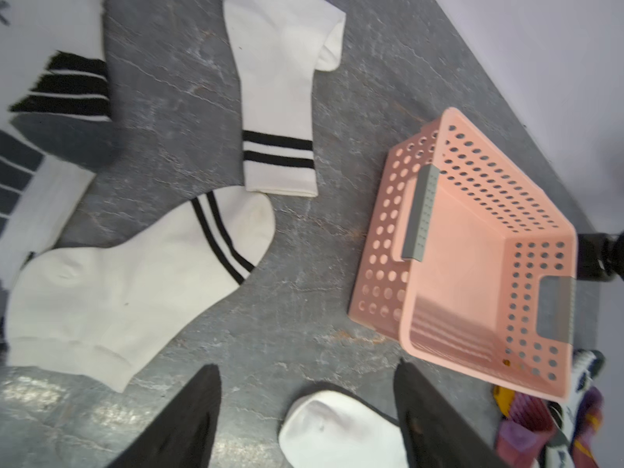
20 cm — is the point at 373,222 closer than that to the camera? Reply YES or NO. NO
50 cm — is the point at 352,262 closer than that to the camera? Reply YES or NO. YES
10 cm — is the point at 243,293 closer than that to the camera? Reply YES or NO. NO
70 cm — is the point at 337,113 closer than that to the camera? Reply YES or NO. YES
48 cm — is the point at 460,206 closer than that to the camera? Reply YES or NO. YES
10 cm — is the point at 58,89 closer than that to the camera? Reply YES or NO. NO
